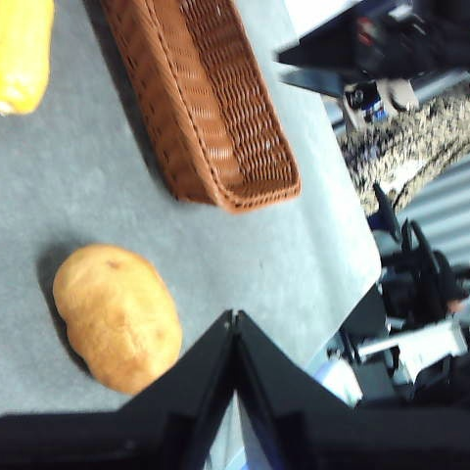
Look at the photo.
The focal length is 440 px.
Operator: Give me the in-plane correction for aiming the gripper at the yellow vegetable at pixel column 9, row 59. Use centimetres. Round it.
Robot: left: 13 centimetres, then up: 8 centimetres
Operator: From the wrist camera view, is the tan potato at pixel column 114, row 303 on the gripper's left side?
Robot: yes
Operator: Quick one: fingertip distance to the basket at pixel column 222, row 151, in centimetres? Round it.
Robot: 37 centimetres
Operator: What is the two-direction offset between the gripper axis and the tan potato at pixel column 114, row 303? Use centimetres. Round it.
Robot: left: 6 centimetres, then down: 5 centimetres
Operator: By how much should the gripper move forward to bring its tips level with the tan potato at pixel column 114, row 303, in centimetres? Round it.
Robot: 10 centimetres
